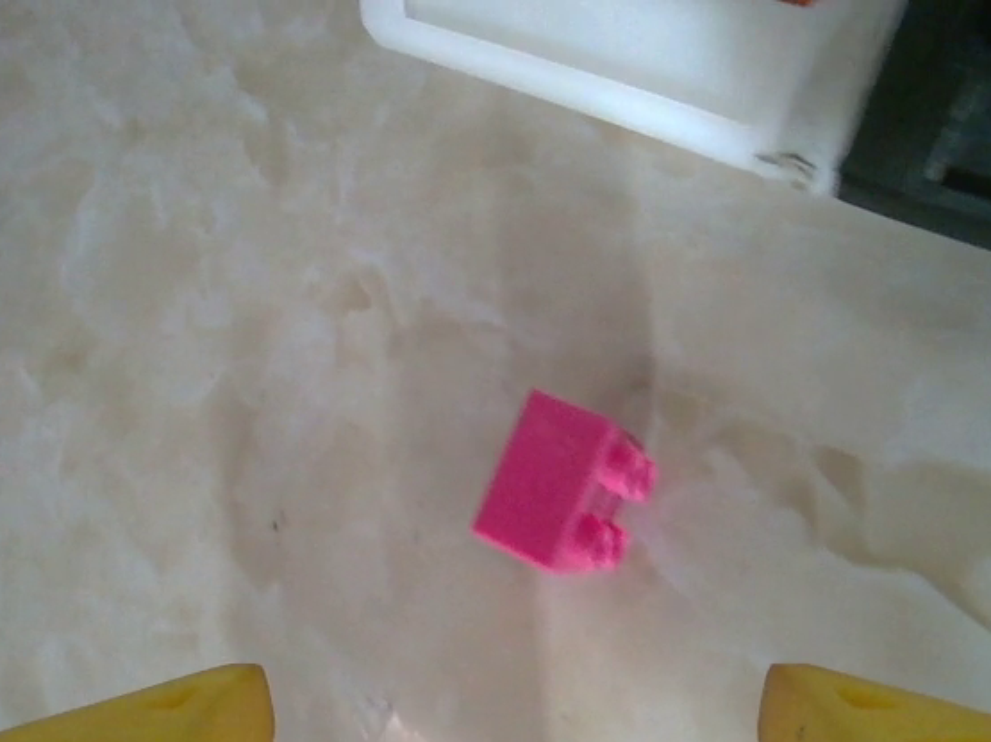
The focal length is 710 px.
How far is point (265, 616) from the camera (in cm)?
19.2
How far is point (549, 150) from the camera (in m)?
0.18
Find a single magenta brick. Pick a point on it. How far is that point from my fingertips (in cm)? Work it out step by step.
Where the fingertips would meet: pixel (517, 700), depth ≈ 9.3 cm
Single magenta brick: pixel (565, 484), depth ≈ 13.4 cm
Ahead = object depth - fingertip depth = 13.4 - 9.3 = 4.1 cm
Right of the fingertips ≈ 0.9 cm
Down from the fingertips ≈ -2.6 cm
Total distance = sqrt(ahead^2 + right^2 + down^2) = sqrt(4.1^2 + 0.9^2 + (-2.6)^2) = 4.9 cm
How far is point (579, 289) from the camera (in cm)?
17.4
